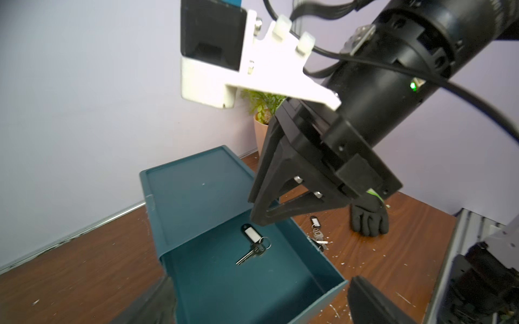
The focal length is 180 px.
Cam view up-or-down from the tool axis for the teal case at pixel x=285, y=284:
Down
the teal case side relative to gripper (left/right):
Right
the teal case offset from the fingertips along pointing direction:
4.4 inches
